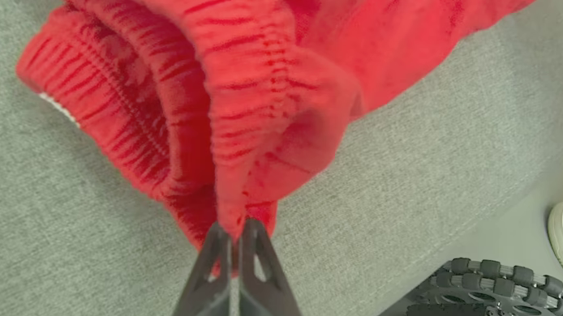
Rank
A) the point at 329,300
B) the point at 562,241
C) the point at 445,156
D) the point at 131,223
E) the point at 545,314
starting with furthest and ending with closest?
the point at 562,241 > the point at 545,314 > the point at 445,156 > the point at 329,300 > the point at 131,223

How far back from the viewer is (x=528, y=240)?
675mm

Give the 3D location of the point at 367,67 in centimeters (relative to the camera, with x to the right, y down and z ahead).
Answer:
(3.4, -3.6, 16.9)

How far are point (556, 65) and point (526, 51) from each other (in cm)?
3.5

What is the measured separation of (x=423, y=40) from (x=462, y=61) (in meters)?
0.041

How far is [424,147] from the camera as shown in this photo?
20.1 cm

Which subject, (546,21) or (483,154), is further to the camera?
(546,21)

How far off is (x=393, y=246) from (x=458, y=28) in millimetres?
110

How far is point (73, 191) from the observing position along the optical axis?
0.378 ft

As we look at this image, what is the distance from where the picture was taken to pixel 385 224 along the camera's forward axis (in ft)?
0.609

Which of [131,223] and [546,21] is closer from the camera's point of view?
[131,223]

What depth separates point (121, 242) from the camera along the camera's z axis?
0.393 ft

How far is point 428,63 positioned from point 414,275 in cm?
10.2

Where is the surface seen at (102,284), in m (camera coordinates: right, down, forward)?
(-0.056, 0.040, 0.115)

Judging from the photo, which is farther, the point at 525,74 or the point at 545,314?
the point at 545,314

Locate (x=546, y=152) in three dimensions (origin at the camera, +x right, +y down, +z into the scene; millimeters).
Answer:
(166, -3, 266)

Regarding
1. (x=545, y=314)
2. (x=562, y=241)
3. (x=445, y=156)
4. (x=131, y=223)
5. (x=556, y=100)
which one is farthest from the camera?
(x=562, y=241)

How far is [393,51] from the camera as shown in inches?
6.94

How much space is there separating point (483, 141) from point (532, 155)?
2.08 inches

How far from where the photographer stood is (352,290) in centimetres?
17.3

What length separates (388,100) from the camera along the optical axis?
180 millimetres

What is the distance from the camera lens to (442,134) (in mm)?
209

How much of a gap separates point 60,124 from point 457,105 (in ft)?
0.613
